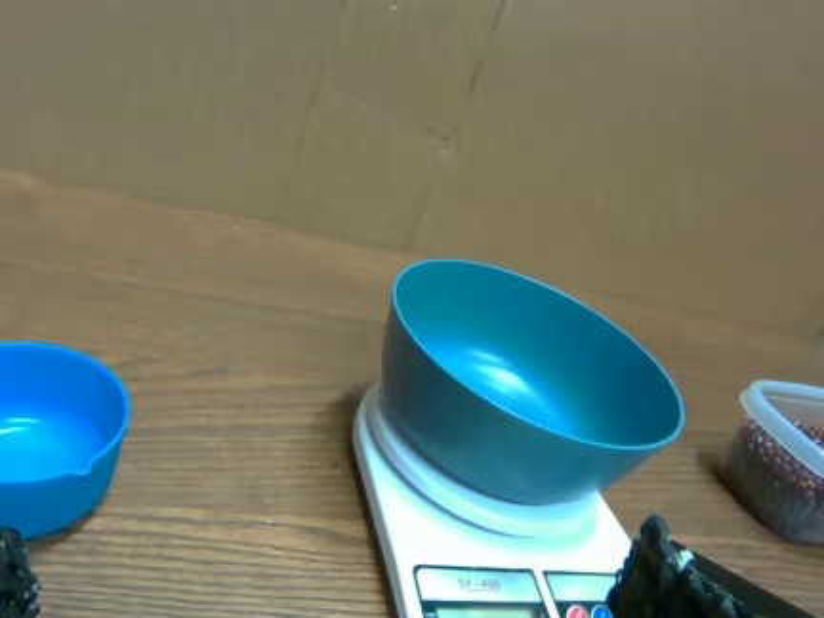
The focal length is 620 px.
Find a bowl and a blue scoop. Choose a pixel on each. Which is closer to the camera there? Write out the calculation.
Bowl: pixel (533, 401), depth ≈ 40.8 cm
Blue scoop: pixel (6, 430), depth ≈ 29.5 cm
Depths: 29.5 < 40.8
Closer: blue scoop
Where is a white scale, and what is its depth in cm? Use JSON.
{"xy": [502, 569], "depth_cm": 30.3}
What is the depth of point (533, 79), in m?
0.597
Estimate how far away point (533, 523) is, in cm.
31.3
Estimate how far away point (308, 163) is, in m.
0.599
